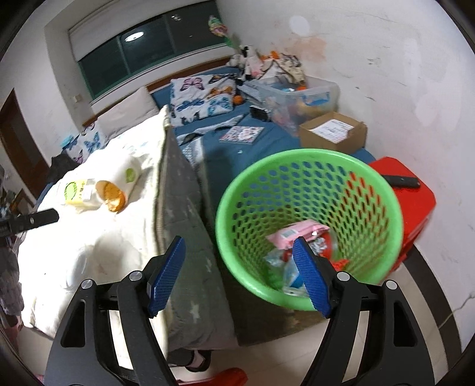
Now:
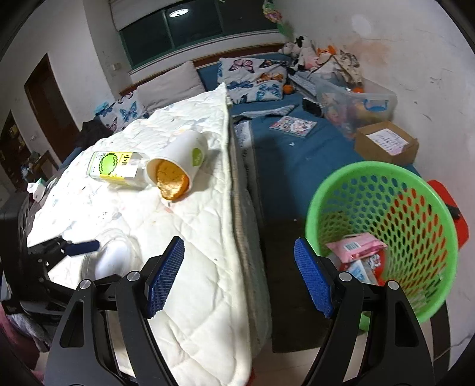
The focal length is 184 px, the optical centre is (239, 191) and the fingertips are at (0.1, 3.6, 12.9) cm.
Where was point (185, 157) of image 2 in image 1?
[119, 176]
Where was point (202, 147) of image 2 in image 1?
[135, 166]
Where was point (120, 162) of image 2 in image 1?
[78, 188]
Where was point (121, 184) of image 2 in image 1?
[82, 207]
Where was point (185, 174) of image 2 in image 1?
[120, 189]
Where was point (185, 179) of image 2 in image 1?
[122, 193]
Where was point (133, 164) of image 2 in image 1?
[88, 189]
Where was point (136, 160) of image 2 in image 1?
[90, 185]
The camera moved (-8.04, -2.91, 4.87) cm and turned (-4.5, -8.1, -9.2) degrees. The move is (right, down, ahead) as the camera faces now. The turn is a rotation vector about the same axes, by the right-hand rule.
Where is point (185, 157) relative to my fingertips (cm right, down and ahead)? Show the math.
Match in image 1: (119, 176)
Lens distortion: too large to triangulate
Estimated depth ≈ 22.3 cm
Right of the camera ≈ -6.9 cm
Down from the camera ≈ -4.3 cm
From the fingertips = (right, down, depth) - fingertips = (-6.9, -4.3, 22.3) - (0.1, 3.6, 12.9) = (-7.0, -7.9, 9.4) cm
Between the fingers? no
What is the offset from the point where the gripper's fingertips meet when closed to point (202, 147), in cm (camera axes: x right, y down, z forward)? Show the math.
Match in image 1: (135, 166)
Lens distortion: too large to triangulate
Estimated depth ≈ 26.1 cm
Right of the camera ≈ -5.4 cm
Down from the camera ≈ -6.5 cm
From the fingertips = (right, down, depth) - fingertips = (-5.4, -6.5, 26.1) - (0.1, 3.6, 12.9) = (-5.5, -10.1, 13.2) cm
Between the fingers? no
